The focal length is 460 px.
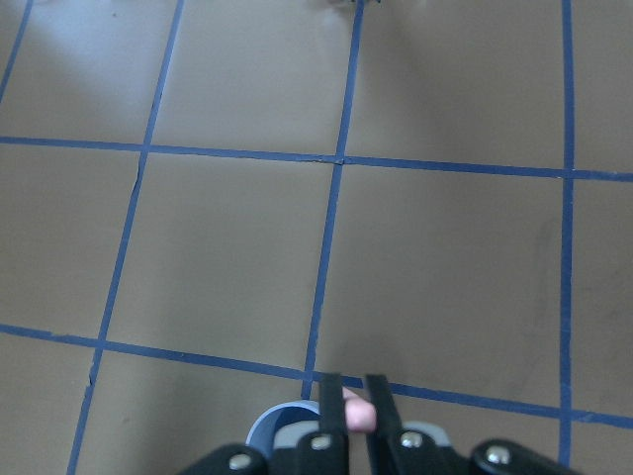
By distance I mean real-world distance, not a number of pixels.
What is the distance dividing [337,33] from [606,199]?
353 mm

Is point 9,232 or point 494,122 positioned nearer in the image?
point 494,122

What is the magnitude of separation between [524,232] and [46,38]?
668 millimetres

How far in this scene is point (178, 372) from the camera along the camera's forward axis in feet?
1.614

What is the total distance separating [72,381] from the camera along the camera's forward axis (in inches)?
20.06

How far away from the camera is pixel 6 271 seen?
0.557m

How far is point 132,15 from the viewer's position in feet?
2.034

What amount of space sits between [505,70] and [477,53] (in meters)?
0.038

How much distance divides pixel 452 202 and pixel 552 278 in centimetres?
12.2

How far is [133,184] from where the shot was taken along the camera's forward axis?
55.6cm

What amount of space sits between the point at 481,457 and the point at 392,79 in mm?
489

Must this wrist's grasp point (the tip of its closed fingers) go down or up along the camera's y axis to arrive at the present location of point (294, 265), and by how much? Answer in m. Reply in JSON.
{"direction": "up", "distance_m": 0.027}

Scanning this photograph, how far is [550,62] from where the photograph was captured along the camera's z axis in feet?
1.655

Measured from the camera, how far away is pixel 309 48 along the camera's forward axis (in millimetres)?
561

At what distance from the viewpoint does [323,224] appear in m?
0.504

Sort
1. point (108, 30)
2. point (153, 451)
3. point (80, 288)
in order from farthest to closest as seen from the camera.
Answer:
point (108, 30) → point (80, 288) → point (153, 451)

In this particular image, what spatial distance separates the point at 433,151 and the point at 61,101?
1.584 ft

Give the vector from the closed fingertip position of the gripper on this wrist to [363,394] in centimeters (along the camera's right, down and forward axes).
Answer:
(3.3, 9.7, 29.4)

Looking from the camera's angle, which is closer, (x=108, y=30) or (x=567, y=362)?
(x=567, y=362)

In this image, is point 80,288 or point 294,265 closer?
point 294,265

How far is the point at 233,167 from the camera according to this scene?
1.769 ft

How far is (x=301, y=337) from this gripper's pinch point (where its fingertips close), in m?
0.324

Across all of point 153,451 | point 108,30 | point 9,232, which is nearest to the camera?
point 153,451

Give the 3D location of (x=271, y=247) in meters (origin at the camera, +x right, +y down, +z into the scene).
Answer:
(-0.052, 0.011, 0.508)

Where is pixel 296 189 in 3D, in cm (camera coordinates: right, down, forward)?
(-2.5, -5.4, 52.0)

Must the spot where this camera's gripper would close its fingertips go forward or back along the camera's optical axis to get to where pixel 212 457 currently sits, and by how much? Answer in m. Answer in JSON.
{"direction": "back", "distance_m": 0.052}

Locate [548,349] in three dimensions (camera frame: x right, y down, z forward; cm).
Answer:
(21.9, 10.7, 43.7)
